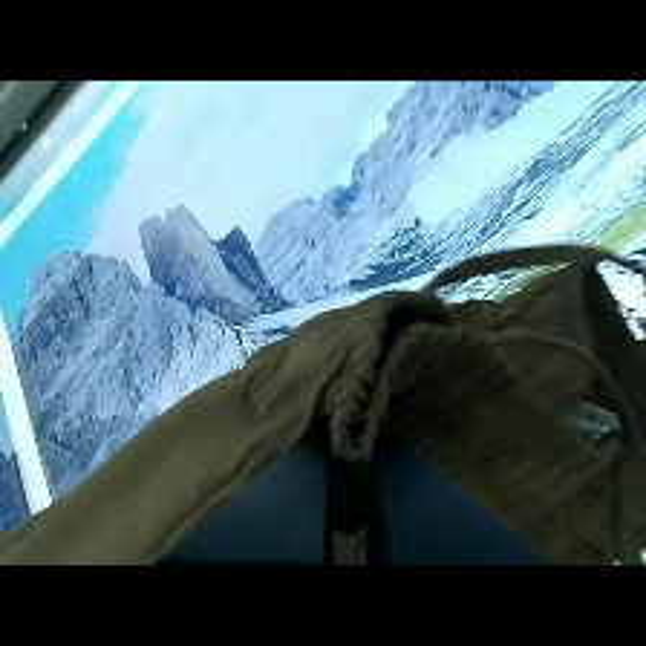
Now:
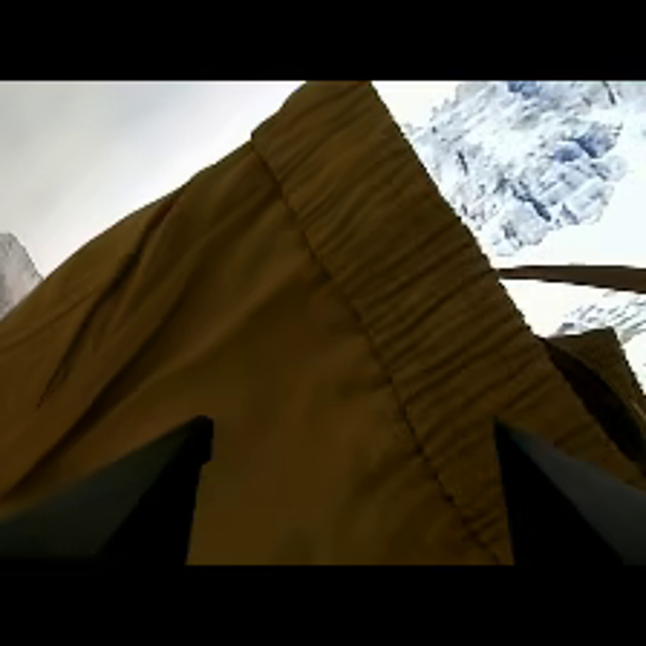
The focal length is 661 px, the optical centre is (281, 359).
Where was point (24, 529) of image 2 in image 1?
on the gripper
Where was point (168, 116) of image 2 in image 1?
[272, 104]
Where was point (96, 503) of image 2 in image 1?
on the gripper
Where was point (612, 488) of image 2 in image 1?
on the gripper
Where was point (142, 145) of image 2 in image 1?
[256, 126]
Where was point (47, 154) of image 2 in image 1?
[197, 150]
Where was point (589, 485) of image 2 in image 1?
on the gripper
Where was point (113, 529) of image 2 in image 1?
on the gripper
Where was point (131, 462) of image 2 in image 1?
on the gripper
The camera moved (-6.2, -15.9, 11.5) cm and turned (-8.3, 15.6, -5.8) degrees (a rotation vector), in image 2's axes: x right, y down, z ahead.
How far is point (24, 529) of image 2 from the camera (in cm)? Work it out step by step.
In image 1: it moves with the camera, so can't triangulate
Depth ≈ 11.0 cm
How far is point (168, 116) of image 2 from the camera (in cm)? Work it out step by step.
In image 1: (272, 104)
Lens distortion: small
Corrected for the turn = (272, 104) rotated by (8.3, -15.6, 5.8) degrees = (114, -36)
Parallax in y = -36 − 116 = -152 px
Pixels from centre = -36 − 359 = -395 px
Depth = (focal length × move down − pixels from centre × move ahead) ÷ parallax = (661 × (-15.9) − (-395) × 11.5) ÷ (-152) = (-10509.9 − (-4542.5)) ÷ (-152) = -5967.4 ÷ (-152) = 39.3 cm
